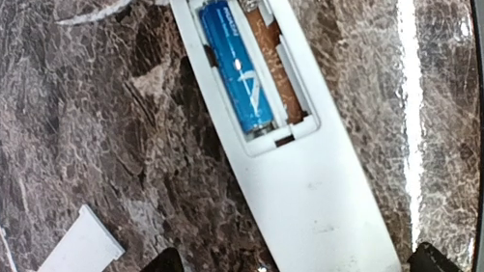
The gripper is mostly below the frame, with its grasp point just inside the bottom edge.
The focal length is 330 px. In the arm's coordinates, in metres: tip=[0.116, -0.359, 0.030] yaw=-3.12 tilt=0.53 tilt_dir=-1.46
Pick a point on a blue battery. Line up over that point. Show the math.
Blue battery: at (252, 108)
Going straight down, the gripper lands at: (298, 265)
Gap right in the picture ~ -0.012 m
Gap up in the picture ~ 0.049 m
Picture right, in the arm's axes = (cos(yaw), sin(yaw)) = (cos(-3.12), sin(-3.12)) = (-1.000, -0.022)
Picture up, in the arm's axes = (-sin(yaw), cos(yaw)) = (0.022, -1.000)
Move = gap right * picture right + gap up * picture up = -0.012 * (-1.000, -0.022) + 0.049 * (0.022, -1.000) = (0.013, -0.049) m
Target = tip + move = (0.116, -0.359) + (0.013, -0.049) = (0.129, -0.408) m
Length of the move = sqrt(0.013**2 + (-0.049)**2) = 0.051 m
Lined up before the move (within 0.02 m)? 0.051 >= 0.02, so no
